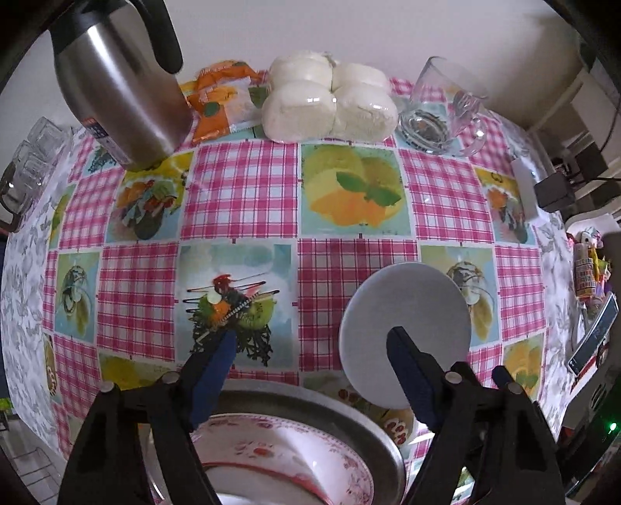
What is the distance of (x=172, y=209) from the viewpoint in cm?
22.9

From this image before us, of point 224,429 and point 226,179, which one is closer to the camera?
point 224,429

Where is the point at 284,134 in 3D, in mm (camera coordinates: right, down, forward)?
(-27, -142, 227)

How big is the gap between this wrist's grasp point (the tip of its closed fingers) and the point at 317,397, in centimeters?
5.3

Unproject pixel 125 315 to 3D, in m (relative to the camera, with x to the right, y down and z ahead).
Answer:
(-0.203, 0.054, 0.201)

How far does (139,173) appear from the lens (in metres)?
0.239

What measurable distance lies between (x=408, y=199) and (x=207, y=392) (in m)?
0.251

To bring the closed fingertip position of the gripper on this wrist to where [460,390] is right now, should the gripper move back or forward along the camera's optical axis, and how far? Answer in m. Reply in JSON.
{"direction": "back", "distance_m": 0.067}

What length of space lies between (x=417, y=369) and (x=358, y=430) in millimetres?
95

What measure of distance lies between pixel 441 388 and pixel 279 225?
0.646 feet

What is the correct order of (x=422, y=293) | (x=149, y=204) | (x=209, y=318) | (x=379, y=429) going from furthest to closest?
1. (x=149, y=204)
2. (x=209, y=318)
3. (x=422, y=293)
4. (x=379, y=429)

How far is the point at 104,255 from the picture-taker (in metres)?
0.212

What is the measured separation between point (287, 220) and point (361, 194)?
0.266ft

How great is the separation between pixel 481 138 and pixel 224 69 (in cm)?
33.1

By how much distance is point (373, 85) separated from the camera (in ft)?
0.638

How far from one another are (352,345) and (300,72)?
0.870 feet

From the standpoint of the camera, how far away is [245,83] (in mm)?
235

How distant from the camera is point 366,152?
0.251 meters

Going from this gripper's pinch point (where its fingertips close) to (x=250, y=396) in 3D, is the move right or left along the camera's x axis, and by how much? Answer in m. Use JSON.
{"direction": "left", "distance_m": 0.040}

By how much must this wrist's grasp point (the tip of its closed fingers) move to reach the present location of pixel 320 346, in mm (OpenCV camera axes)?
(10, 37, 77)

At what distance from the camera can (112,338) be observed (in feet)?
0.634

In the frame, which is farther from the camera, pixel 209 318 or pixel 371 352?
pixel 209 318

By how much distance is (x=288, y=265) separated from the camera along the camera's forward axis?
0.725 feet

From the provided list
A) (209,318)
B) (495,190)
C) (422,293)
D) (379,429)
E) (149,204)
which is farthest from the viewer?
(495,190)

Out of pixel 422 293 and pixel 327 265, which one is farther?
pixel 327 265

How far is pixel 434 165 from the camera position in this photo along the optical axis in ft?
0.838

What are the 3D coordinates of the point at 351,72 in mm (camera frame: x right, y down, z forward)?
(47, -216, 197)
